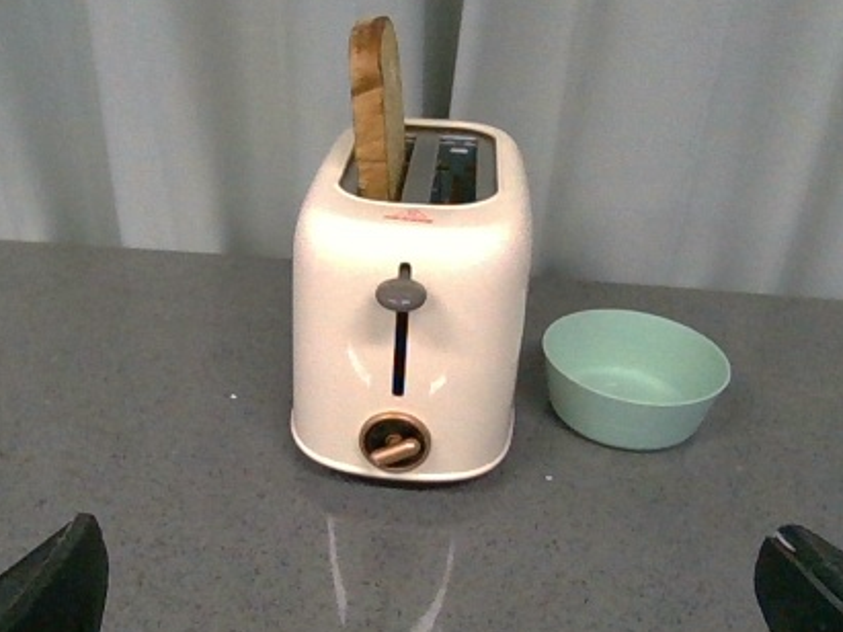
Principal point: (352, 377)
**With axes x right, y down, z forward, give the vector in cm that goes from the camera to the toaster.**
(2.7, -4.2, 39.2)

